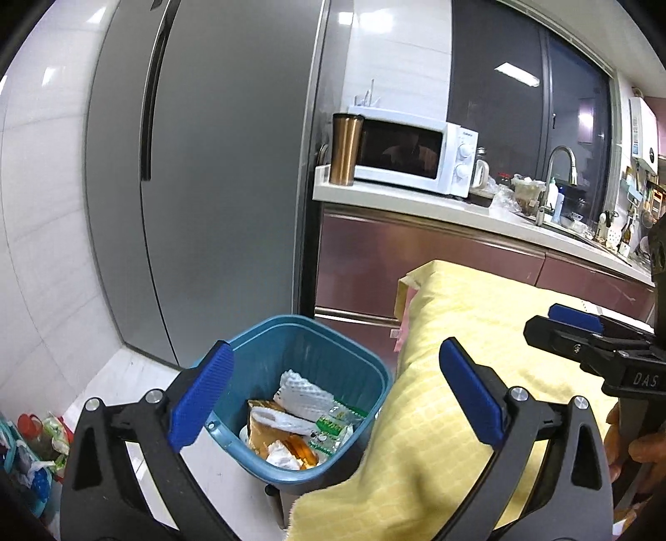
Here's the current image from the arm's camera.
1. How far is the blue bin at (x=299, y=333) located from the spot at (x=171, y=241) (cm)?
About 55 centimetres apart.
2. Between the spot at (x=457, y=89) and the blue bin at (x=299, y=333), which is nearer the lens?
Going with the blue bin at (x=299, y=333).
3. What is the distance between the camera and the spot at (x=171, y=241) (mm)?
That's 644 millimetres.
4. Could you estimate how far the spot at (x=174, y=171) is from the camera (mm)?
I'd say 557 millimetres.
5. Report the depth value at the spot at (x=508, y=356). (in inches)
It's 9 inches away.
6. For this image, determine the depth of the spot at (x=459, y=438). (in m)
The camera is 0.15 metres from the spot at (x=459, y=438).
